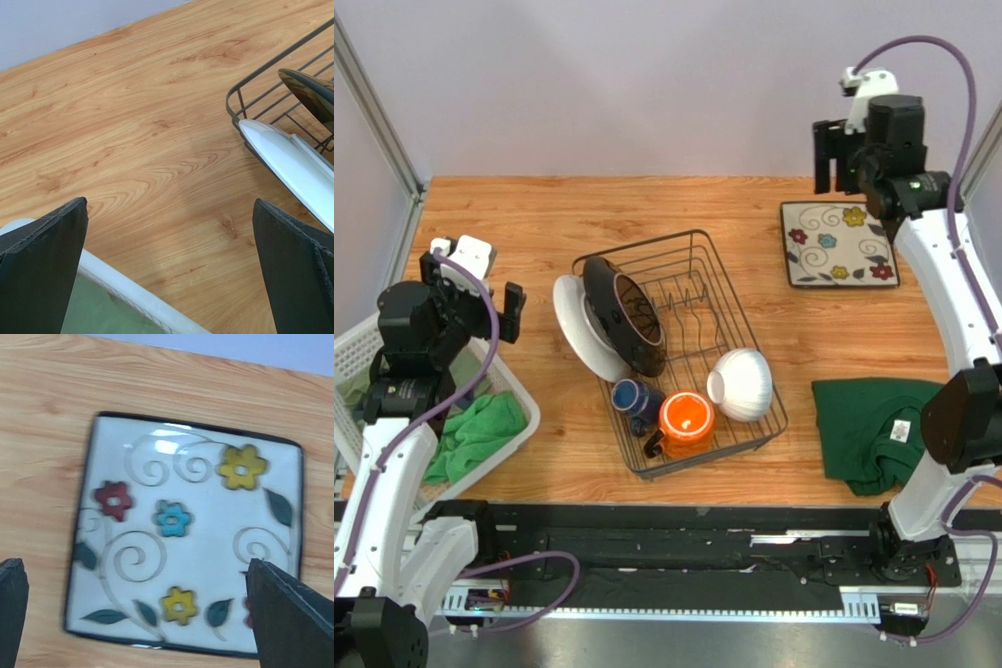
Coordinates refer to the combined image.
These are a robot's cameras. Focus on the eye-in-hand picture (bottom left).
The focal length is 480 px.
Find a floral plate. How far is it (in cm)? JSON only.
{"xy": [188, 534], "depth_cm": 44.8}
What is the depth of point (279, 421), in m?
0.497
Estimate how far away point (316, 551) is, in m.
0.468
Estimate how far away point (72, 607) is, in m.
0.416
